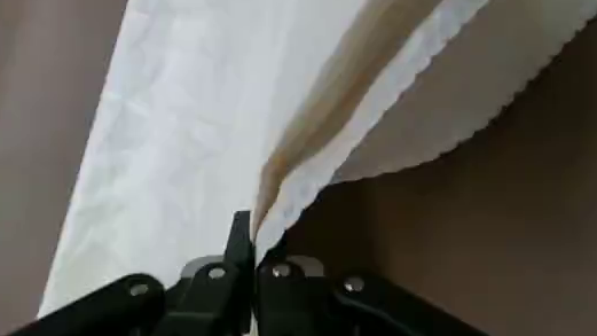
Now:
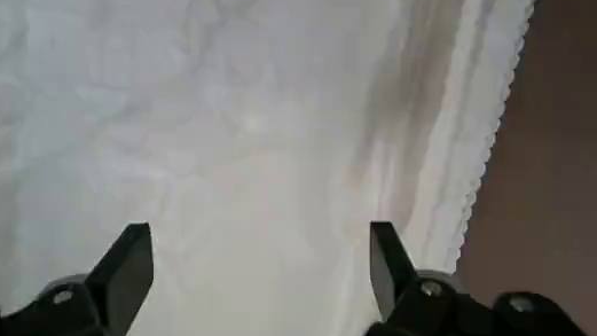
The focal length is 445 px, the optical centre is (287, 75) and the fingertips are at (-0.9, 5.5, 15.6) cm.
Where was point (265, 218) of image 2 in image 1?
out of view
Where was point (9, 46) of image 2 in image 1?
[148, 79]
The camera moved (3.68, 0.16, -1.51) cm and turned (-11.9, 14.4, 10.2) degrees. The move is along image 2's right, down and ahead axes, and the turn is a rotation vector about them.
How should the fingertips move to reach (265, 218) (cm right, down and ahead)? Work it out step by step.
In image 1: out of view, so can't triangulate
Estimated depth ≈ 24.4 cm
Right of the camera = (x - centre x) * depth / focal length = (265 - 287) * 24.4 / 445 = -1.2 cm
Down from the camera = (y - centre y) * depth / focal length = (218 - 75) * 24.4 / 445 = 7.8 cm
From the fingertips = (right, down, depth) - fingertips = (-1.2, 7.8, 24.4) - (-0.9, 5.5, 15.6) = (-0.3, 2.3, 8.8) cm
Between the fingers? no
